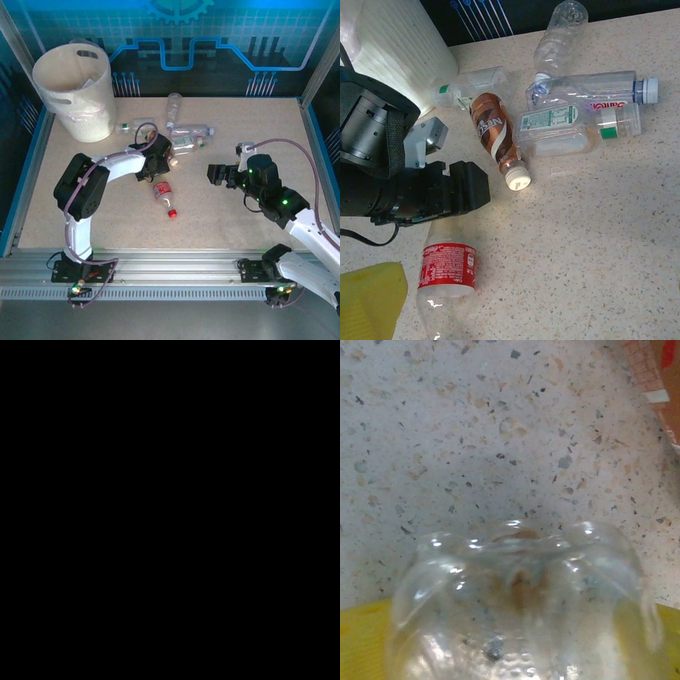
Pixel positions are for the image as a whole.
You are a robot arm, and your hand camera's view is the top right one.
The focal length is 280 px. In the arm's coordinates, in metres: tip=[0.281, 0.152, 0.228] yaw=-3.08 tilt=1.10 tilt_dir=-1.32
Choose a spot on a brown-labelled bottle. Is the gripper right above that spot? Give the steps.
Brown-labelled bottle: at (496, 134)
Going straight down, the gripper lands at: (620, 332)
Offset right in the picture ≈ -0.123 m
Offset up in the picture ≈ 0.241 m
Picture right, in the arm's axes = (cos(yaw), sin(yaw)) = (cos(-3.08), sin(-3.08)) = (-0.998, -0.062)
Picture up, in the arm's axes = (-sin(yaw), cos(yaw)) = (0.062, -0.998)
Move = offset right * picture right + offset up * picture up = -0.123 * (-0.998, -0.062) + 0.241 * (0.062, -0.998) = (0.138, -0.233) m
Target = tip + move = (0.281, 0.152) + (0.138, -0.233) = (0.419, -0.081) m
Length of the move = sqrt(0.138^2 + (-0.233)^2) = 0.271 m
Lined up (within 0.02 m)? 0.271 >= 0.02, so no
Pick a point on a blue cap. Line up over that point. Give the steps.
Blue cap: at (651, 90)
Going straight down, the gripper lands at: (620, 332)
Offset right in the picture ≈ 0.087 m
Offset up in the picture ≈ 0.257 m
Picture right, in the arm's axes = (cos(yaw), sin(yaw)) = (cos(-3.08), sin(-3.08)) = (-0.998, -0.062)
Picture up, in the arm's axes = (-sin(yaw), cos(yaw)) = (0.062, -0.998)
Move = offset right * picture right + offset up * picture up = 0.087 * (-0.998, -0.062) + 0.257 * (0.062, -0.998) = (-0.071, -0.262) m
Target = tip + move = (0.281, 0.152) + (-0.071, -0.262) = (0.210, -0.110) m
Length of the move = sqrt((-0.071)^2 + (-0.262)^2) = 0.271 m
Lined up already (within 0.02 m)? 0.271 >= 0.02, so no
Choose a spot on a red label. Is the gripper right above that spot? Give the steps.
Red label: at (448, 269)
Going straight down, the gripper lands at: (620, 332)
Offset right in the picture ≈ -0.163 m
Offset up in the picture ≈ 0.059 m
Picture right, in the arm's axes = (cos(yaw), sin(yaw)) = (cos(-3.08), sin(-3.08)) = (-0.998, -0.062)
Picture up, in the arm's axes = (-sin(yaw), cos(yaw)) = (0.062, -0.998)
Move = offset right * picture right + offset up * picture up = -0.163 * (-0.998, -0.062) + 0.059 * (0.062, -0.998) = (0.166, -0.049) m
Target = tip + move = (0.281, 0.152) + (0.166, -0.049) = (0.447, 0.103) m
Length of the move = sqrt(0.166^2 + (-0.049)^2) = 0.173 m
Lined up (within 0.02 m)? 0.173 >= 0.02, so no
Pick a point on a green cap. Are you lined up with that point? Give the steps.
Green cap: at (608, 132)
Going straight down, the gripper lands at: (620, 332)
Offset right in the picture ≈ 0.025 m (as if seen from straight overhead; perspective puts the point's pixel left of the landing spot)
Offset up in the picture ≈ 0.213 m
Picture right, in the arm's axes = (cos(yaw), sin(yaw)) = (cos(-3.08), sin(-3.08)) = (-0.998, -0.062)
Picture up, in the arm's axes = (-sin(yaw), cos(yaw)) = (0.062, -0.998)
Move = offset right * picture right + offset up * picture up = 0.025 * (-0.998, -0.062) + 0.213 * (0.062, -0.998) = (-0.012, -0.214) m
Target = tip + move = (0.281, 0.152) + (-0.012, -0.214) = (0.269, -0.062) m
Length of the move = sqrt((-0.012)^2 + (-0.214)^2) = 0.214 m
Lined up (within 0.02 m)? 0.214 >= 0.02, so no
